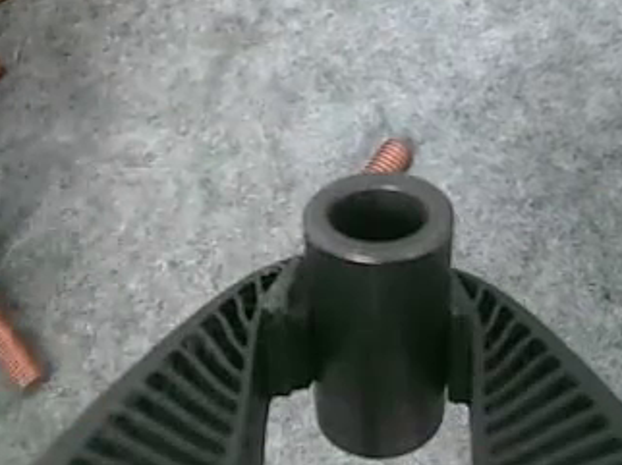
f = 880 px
Jaw opening for the black sleeve (m)?
0.021 m.
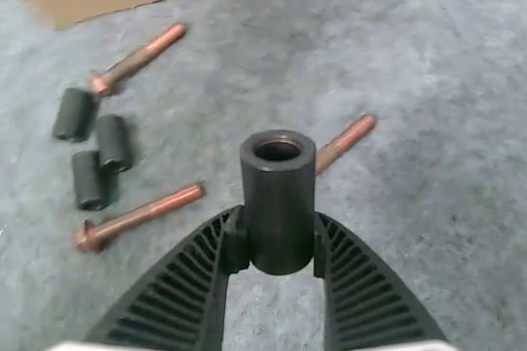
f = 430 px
Jaw opening for the sleeve (m)?
0.019 m.
